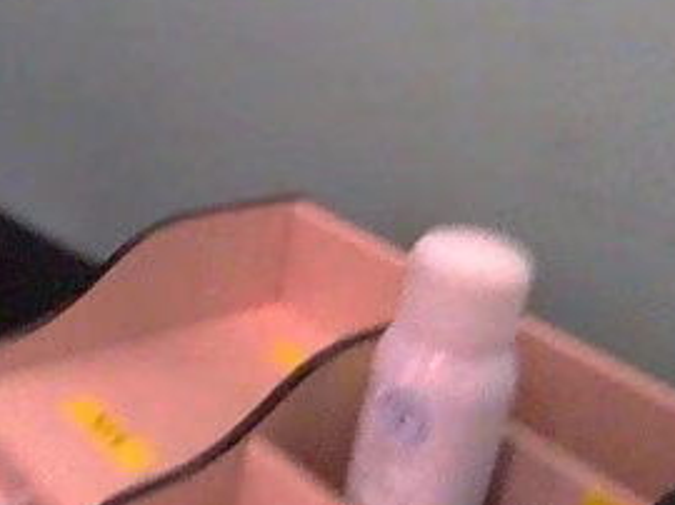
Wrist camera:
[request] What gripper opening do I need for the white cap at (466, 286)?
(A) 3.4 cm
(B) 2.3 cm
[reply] (A)
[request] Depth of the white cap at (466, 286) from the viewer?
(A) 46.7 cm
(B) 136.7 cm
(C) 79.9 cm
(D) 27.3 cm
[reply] (D)
